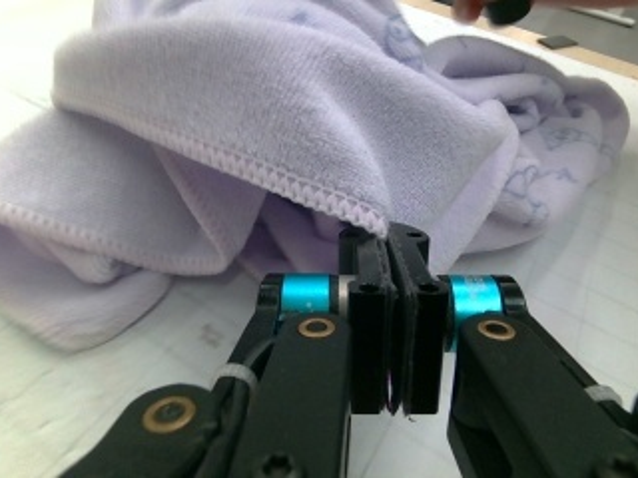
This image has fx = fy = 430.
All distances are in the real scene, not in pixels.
point-to-point distance point (361,279)–point (302,172): 3cm.
point (18,297) distance from lens: 14cm.
point (435,313) z-depth: 8cm.
nearest to cam (point (369,343)|point (302,172)): Point (369,343).
